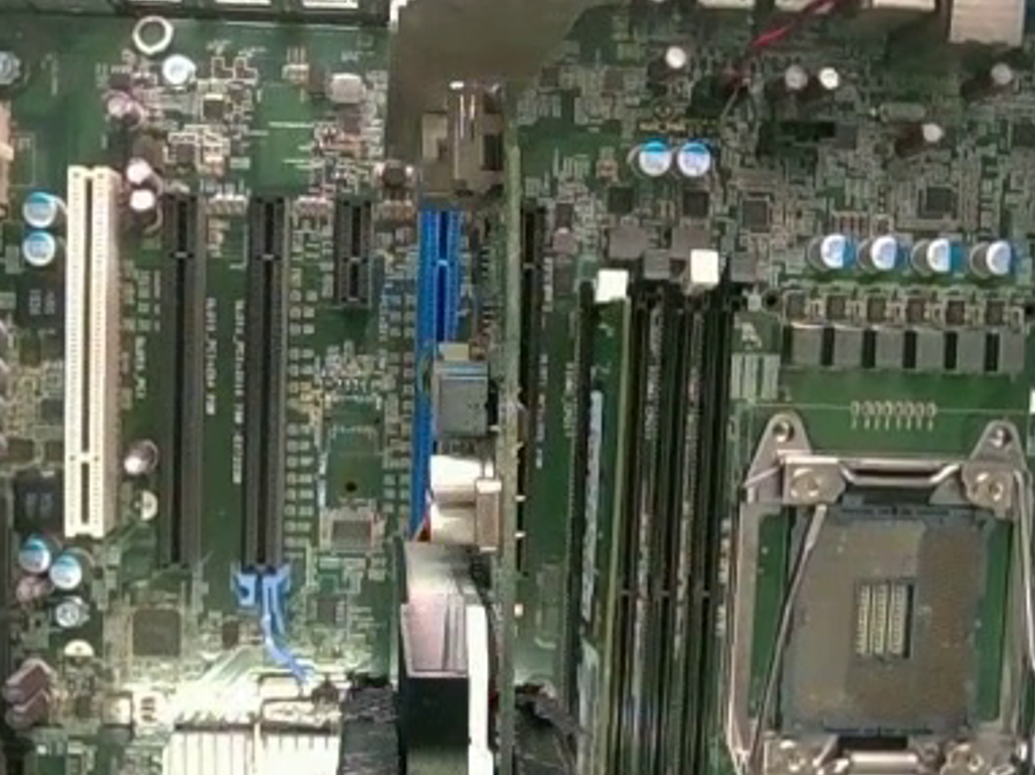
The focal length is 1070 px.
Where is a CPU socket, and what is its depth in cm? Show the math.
Location: (884, 676)
Edge pixels: (730, 616), (1033, 624)
Span in pixels = sqrt((1033 - 730)^2 + (624 - 616)^2) = 303 px
True span: about 7.9 cm
Distance from the camera = focal length * true span / span in pixels = 1070 * 7.9 / 303 = 27.9 cm
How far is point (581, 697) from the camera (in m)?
0.267
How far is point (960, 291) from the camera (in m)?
0.264
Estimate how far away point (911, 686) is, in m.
0.270
